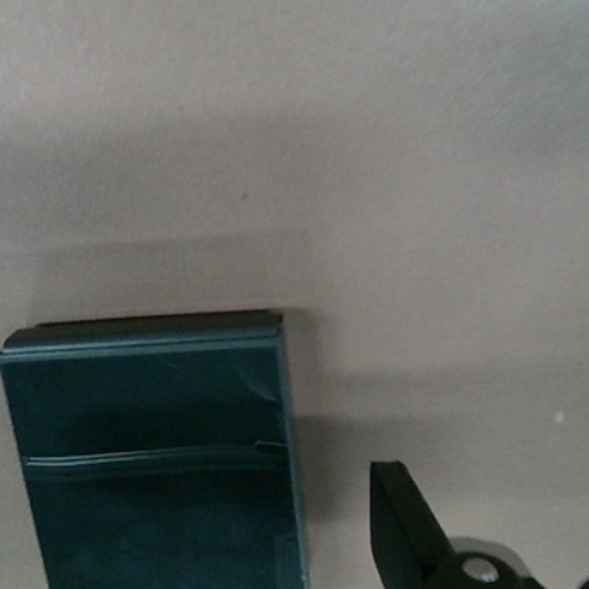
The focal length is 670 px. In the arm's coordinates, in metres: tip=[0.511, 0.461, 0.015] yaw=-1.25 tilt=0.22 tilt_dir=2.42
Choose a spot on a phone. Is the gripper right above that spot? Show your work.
Phone: at (154, 470)
Going straight down, the gripper lands at: (176, 476)
Offset right in the image ≈ -0.004 m
Offset up in the image ≈ 0.003 m
Image right, in the arm's axes = (cos(yaw), sin(yaw)) = (cos(-1.25), sin(-1.25)) = (0.315, -0.949)
Image up, in the arm's axes = (-sin(yaw), cos(yaw)) = (0.949, 0.315)
Move = offset right × image right + offset up × image up = -0.004 × (0.315, -0.949) + 0.003 × (0.949, 0.315) = (0.002, 0.005) m
Goal = tip + move = (0.511, 0.461) + (0.002, 0.005) = (0.513, 0.466) m
Length of the move = √(0.002² + 0.005²) = 0.005 m
Lined up (within 0.02 m)? 0.005 < 0.02, so yes
